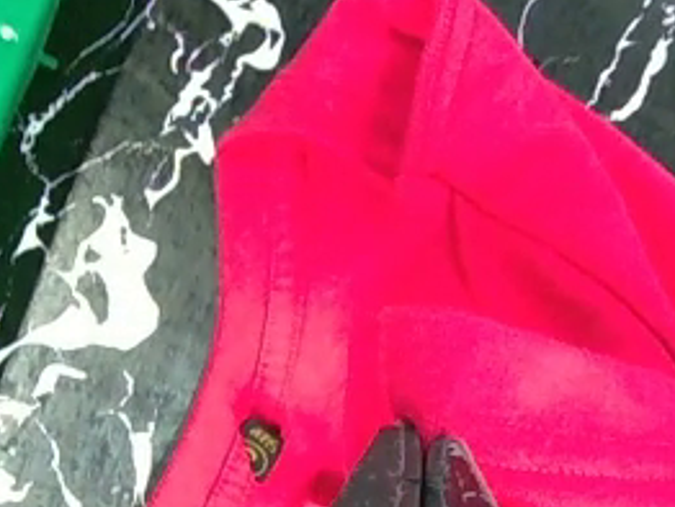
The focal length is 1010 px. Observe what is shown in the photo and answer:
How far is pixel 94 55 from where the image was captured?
10.47 inches

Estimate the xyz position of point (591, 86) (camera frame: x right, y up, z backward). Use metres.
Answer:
(0.071, 0.047, -0.279)

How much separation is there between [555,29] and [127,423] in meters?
0.16

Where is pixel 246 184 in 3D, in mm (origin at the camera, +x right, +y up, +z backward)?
(-23, 18, -266)

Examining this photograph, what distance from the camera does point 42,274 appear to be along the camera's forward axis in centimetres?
27.0

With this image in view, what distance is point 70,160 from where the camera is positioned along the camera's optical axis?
0.878ft

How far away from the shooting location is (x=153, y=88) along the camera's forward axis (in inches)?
10.55

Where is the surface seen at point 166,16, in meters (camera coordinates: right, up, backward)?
(-0.043, 0.060, -0.267)

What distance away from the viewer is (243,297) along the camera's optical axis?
0.27m

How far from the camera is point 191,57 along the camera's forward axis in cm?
26.8

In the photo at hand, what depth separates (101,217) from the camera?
0.27 m

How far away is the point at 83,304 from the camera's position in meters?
0.27

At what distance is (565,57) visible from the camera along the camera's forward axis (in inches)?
10.94
